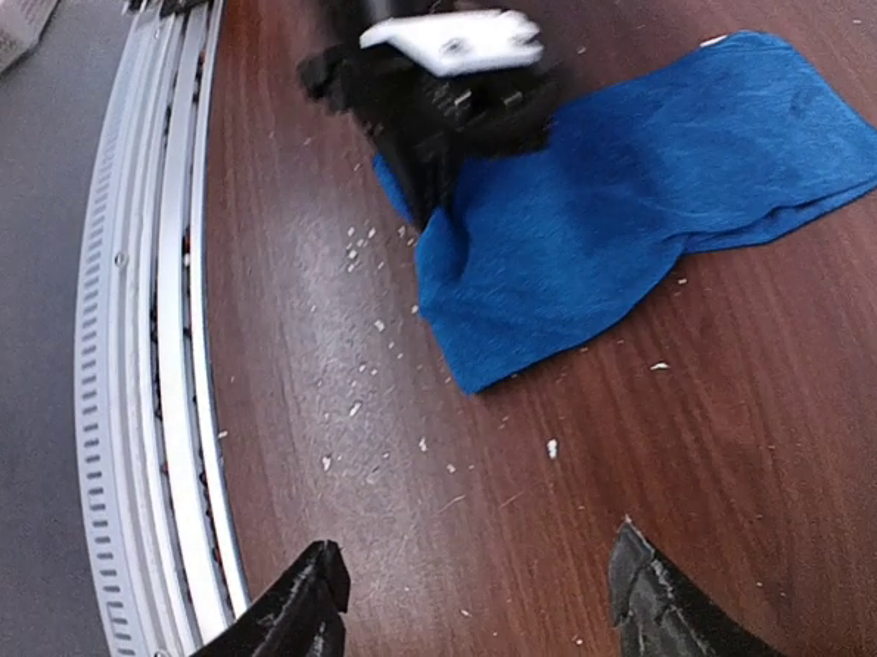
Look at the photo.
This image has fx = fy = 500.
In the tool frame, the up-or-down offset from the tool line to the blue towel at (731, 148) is six centimetres up.
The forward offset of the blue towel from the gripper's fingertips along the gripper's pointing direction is twenty-two centimetres.
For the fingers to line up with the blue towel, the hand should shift sixteen centimetres right.
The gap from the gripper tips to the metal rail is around twenty-six centimetres.
